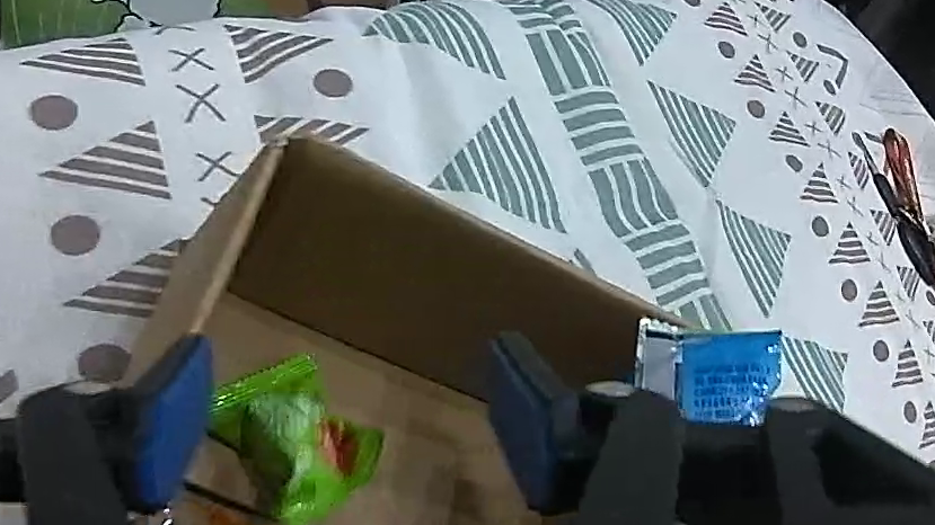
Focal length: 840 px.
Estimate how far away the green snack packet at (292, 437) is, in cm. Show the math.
True span: about 4.9 cm
Opposite edges: (241, 377), (346, 500)
Span in pixels = sqrt((346 - 241)^2 + (500 - 377)^2) = 162 px
Depth = focal length * true span / span in pixels = 840 * 4.9 / 162 = 25.4 cm
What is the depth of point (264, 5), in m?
1.004
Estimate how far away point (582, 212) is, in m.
0.402
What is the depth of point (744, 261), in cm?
43.6
